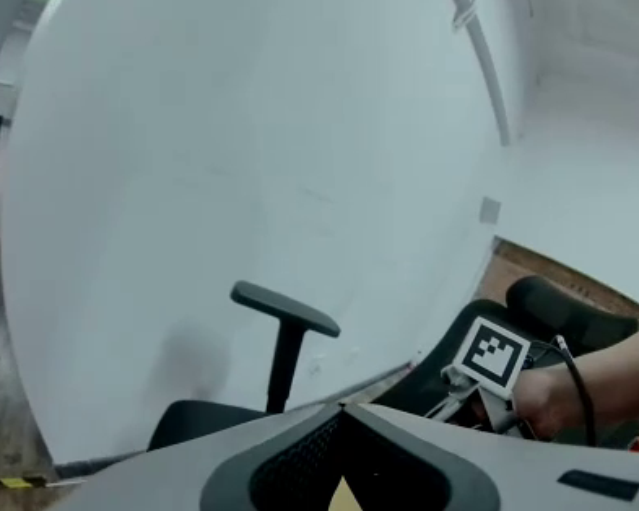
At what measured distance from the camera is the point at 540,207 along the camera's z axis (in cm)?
151.9

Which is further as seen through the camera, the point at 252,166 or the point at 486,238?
the point at 486,238

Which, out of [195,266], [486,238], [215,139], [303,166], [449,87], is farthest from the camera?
[486,238]

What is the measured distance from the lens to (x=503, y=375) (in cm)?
20.1

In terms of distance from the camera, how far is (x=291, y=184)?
0.710 metres

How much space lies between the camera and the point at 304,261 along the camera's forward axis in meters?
0.839

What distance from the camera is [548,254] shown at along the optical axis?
1456 millimetres

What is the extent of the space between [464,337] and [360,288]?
558 millimetres

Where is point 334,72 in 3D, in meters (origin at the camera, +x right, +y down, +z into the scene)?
(0.034, -0.542, 0.653)

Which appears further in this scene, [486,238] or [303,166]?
[486,238]

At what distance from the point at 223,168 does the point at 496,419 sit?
688 millimetres

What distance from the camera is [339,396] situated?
4.453 feet

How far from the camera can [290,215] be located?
74.4 cm

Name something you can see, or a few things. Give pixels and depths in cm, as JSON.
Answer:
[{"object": "white wall", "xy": [259, 108], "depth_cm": 57.6}, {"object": "office chair", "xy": [283, 310], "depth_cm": 50.5}]

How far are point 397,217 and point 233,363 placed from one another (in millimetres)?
904

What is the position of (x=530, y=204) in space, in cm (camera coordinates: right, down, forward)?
(166.2, -45.7, 157.1)

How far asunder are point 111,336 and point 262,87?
0.724m

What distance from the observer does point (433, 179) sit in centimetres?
117.0
